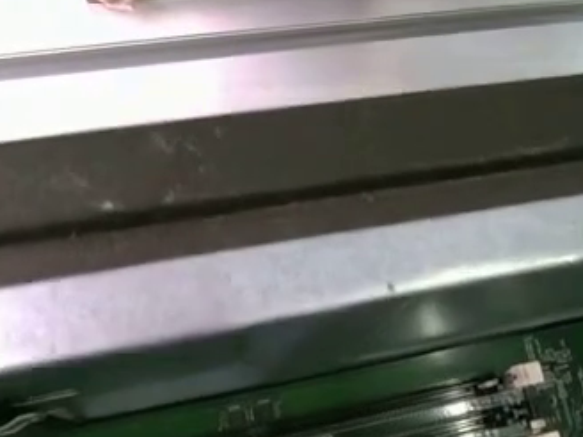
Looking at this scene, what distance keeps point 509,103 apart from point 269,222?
0.084 feet

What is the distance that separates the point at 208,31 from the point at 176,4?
1.5 centimetres

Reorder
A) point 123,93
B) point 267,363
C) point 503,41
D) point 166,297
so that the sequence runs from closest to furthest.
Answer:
point 166,297 → point 267,363 → point 123,93 → point 503,41

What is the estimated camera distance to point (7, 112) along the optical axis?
0.242m

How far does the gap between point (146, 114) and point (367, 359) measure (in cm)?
11.4

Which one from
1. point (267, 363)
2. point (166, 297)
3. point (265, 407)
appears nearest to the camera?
point (166, 297)

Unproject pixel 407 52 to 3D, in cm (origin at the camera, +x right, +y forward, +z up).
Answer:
(4.4, 27.0, 6.1)

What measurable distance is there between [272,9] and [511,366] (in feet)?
0.509

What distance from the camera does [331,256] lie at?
0.061m

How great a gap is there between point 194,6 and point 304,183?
22.0 cm

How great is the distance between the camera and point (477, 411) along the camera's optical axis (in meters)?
0.204

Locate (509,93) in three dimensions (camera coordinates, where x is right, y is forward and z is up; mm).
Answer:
(21, 67, 12)

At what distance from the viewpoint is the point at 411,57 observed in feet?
0.884

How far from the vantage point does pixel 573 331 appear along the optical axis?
0.719 feet

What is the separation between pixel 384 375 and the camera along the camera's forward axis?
0.675 feet

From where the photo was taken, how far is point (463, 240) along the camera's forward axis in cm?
6.3

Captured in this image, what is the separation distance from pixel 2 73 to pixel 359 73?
0.122 meters

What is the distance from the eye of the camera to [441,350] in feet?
0.673

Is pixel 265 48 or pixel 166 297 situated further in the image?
pixel 265 48

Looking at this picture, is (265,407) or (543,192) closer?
(543,192)

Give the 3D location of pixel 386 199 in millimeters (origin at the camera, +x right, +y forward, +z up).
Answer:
(9, 63, 2)

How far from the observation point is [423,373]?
0.206m
